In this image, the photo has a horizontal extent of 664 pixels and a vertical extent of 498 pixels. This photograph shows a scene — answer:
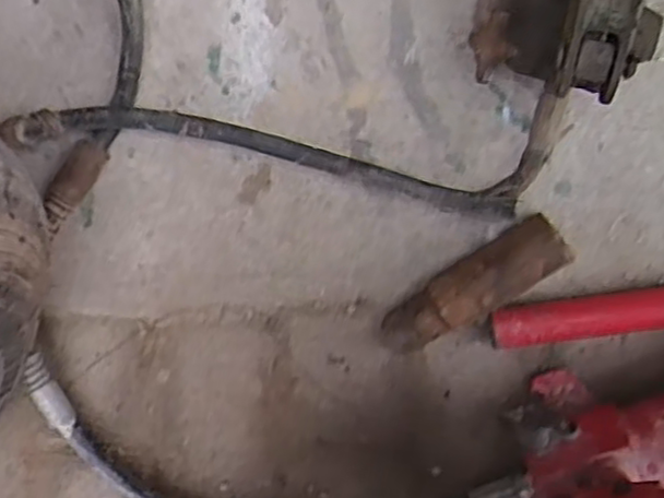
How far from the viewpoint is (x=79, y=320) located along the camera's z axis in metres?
0.606

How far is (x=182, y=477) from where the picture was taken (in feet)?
1.973

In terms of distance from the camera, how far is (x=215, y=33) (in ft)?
1.779

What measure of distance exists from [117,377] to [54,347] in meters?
0.055

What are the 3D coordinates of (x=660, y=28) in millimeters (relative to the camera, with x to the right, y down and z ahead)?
(217, -145, 506)

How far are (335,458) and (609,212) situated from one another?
0.889 feet

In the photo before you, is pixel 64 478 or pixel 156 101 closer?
pixel 156 101

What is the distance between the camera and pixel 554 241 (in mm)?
515

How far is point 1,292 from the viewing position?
0.347 m

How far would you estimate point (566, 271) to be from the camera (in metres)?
0.556

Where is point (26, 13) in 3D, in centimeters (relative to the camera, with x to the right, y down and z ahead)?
(-21.6, -16.7, 55.3)

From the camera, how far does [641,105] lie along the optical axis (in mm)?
522

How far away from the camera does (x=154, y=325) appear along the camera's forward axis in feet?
1.969

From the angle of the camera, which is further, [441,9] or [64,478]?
[64,478]

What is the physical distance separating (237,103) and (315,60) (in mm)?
63

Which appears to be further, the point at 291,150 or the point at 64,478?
the point at 64,478

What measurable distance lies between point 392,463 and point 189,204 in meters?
0.246

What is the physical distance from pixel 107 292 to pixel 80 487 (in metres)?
0.157

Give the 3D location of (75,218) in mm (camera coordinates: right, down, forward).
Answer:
(-193, -23, 588)

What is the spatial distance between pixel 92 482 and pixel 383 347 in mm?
255

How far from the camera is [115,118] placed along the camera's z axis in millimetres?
535
